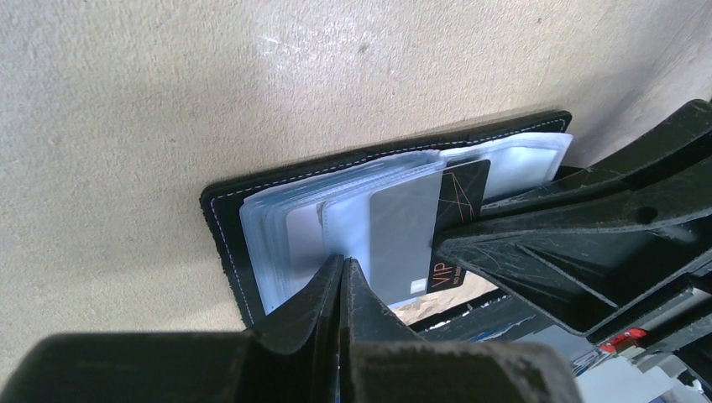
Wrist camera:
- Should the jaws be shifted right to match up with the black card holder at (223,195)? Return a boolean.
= false
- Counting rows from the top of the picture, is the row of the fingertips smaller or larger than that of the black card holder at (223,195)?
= larger
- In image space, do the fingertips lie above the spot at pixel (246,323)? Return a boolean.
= true
